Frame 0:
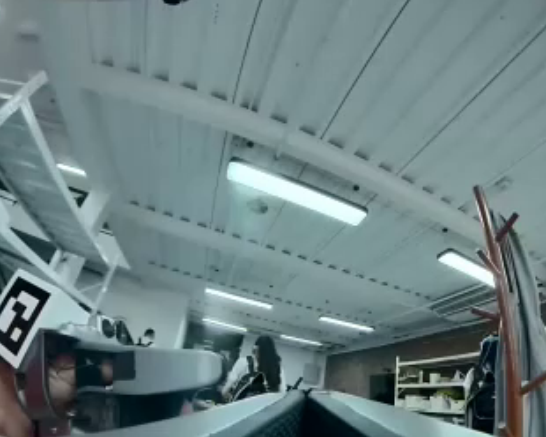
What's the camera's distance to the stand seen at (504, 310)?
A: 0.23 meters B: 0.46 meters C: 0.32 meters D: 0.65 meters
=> B
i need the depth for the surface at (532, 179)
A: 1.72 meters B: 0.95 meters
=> A
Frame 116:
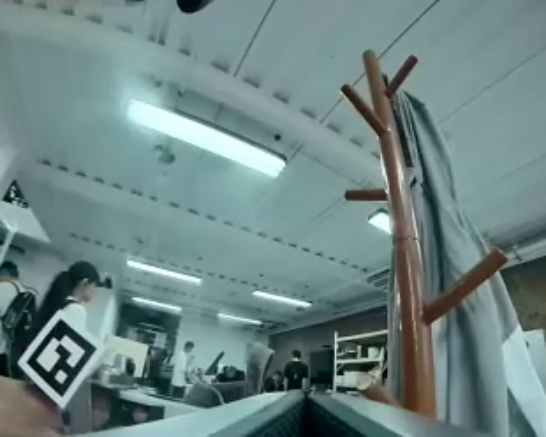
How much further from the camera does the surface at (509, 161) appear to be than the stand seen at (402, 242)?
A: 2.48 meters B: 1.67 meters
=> B
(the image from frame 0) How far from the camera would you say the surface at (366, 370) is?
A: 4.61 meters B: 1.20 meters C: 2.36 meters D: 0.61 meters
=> A
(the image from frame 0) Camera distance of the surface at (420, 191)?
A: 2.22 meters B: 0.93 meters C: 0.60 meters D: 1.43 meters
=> A
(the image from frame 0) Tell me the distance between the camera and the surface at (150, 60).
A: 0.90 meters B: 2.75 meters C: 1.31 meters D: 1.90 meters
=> D
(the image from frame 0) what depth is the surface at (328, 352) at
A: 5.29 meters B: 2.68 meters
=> A
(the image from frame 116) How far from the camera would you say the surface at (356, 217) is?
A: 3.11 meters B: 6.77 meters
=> A
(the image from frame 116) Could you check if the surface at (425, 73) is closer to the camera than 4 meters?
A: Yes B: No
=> A
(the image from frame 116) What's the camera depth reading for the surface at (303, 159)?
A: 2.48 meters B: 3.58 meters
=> A
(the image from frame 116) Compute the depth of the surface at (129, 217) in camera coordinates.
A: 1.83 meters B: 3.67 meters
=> B
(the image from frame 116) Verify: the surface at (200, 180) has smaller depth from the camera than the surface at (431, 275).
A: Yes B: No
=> B
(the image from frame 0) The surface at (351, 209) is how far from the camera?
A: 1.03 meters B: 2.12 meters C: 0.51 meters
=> B
